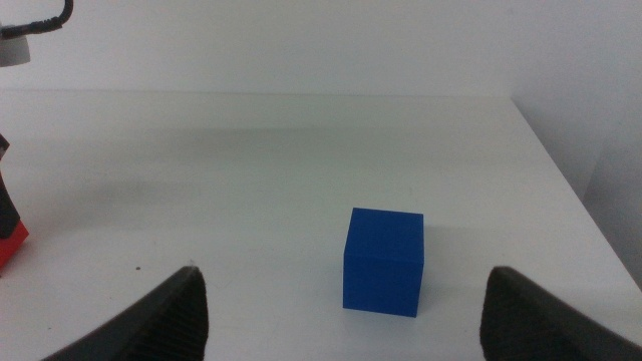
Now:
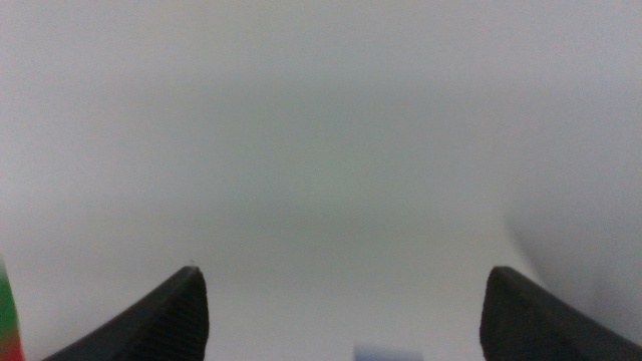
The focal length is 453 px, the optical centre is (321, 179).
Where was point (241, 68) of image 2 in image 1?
out of view
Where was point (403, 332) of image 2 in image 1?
[407, 175]
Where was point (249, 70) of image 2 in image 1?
out of view
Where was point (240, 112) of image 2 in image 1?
out of view
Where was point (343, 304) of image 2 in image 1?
[346, 151]
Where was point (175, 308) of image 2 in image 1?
on the gripper
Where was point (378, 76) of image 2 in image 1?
out of view
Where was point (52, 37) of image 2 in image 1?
out of view
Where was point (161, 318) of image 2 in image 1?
on the gripper
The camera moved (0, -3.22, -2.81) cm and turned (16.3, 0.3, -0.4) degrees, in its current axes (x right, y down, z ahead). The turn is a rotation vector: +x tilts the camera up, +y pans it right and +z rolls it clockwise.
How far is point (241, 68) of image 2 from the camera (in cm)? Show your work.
In image 1: out of view, so can't triangulate
Depth by eye: about 60.1 cm
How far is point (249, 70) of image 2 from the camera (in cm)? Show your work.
In image 1: out of view, so can't triangulate
Depth by eye: about 60.1 cm
